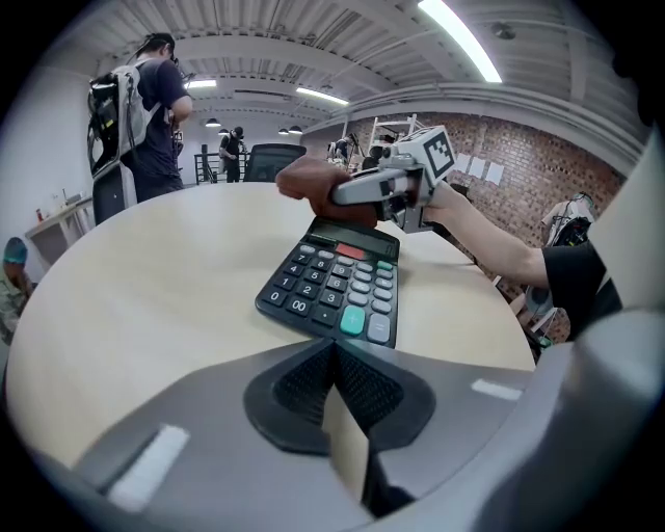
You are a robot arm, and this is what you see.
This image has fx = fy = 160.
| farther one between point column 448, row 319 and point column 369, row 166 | Point column 369, row 166. |
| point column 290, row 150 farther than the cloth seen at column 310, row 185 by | 0.877 m. |
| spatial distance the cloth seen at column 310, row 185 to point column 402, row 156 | 0.135 m. |
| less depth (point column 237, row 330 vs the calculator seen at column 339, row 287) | Point column 237, row 330. |
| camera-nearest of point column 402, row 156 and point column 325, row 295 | Point column 325, row 295. |
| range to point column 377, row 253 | 0.191 m. |
